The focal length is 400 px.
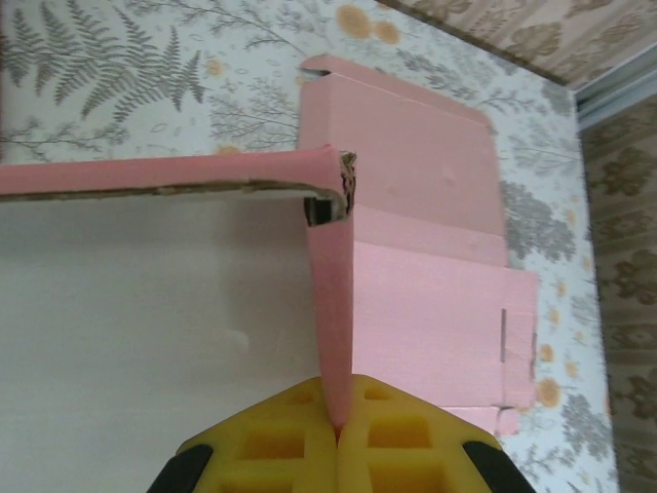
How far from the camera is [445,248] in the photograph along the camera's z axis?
365mm

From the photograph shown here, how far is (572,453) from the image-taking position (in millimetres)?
404

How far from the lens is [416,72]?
0.435m

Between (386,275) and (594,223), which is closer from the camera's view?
(386,275)

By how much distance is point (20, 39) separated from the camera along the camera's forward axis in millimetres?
282

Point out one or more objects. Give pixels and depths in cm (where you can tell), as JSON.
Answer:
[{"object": "floral table", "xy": [123, 72], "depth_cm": 30.6}, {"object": "box", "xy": [154, 329]}]

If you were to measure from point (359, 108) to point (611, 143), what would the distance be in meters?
0.401

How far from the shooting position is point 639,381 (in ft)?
1.538

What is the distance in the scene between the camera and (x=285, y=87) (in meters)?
0.363

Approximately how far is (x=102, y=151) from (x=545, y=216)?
0.458 meters

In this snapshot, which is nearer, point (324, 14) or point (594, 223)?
point (324, 14)

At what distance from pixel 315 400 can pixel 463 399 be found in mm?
319

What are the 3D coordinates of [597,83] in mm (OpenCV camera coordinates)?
(368, -224, 547)

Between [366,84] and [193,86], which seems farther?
[366,84]

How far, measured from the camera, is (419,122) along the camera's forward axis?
415 mm

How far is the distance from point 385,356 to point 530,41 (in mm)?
435

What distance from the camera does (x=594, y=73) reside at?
0.539 m

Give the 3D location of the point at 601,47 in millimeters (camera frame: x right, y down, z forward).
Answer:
(338, -249, 497)
